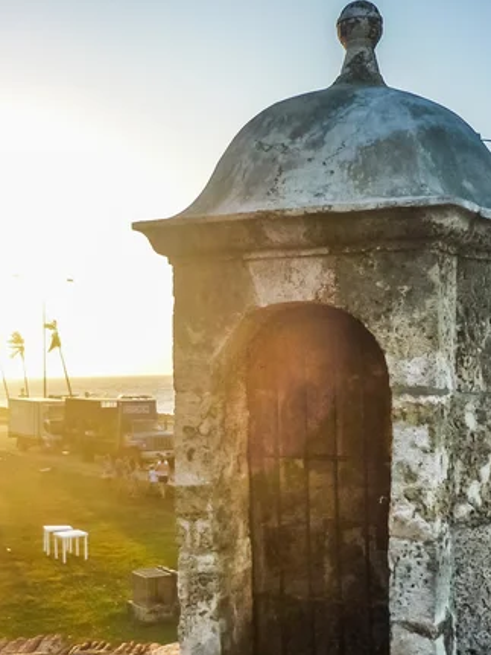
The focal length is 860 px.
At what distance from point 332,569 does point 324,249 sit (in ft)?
5.96

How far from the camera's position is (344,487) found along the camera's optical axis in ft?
15.4

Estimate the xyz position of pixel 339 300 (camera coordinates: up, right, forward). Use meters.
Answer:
(0.13, 0.44, 4.02)

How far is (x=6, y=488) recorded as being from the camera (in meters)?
21.2

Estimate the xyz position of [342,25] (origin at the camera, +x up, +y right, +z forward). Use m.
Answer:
(1.63, 0.52, 4.73)

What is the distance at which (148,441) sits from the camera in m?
24.5

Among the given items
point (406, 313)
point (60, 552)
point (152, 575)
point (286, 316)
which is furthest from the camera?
point (60, 552)

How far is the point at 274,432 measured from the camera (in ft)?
15.7

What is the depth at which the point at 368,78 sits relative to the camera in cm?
466

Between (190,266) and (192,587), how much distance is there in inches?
65.0

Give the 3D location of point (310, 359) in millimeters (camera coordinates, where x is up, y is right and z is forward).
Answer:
(-175, 358, 4708)

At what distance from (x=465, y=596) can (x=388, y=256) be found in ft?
5.60

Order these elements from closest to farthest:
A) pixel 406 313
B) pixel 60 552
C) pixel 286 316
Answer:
pixel 406 313 → pixel 286 316 → pixel 60 552

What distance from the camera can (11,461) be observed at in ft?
89.9

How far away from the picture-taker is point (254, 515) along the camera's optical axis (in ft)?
15.5

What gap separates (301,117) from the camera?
437 centimetres

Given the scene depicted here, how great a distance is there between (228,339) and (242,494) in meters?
0.92

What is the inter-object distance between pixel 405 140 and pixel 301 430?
164 cm

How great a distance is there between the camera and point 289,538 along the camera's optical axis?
4748mm

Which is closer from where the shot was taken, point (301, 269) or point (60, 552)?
point (301, 269)

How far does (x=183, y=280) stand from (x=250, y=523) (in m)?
1.40

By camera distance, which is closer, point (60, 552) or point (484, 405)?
point (484, 405)
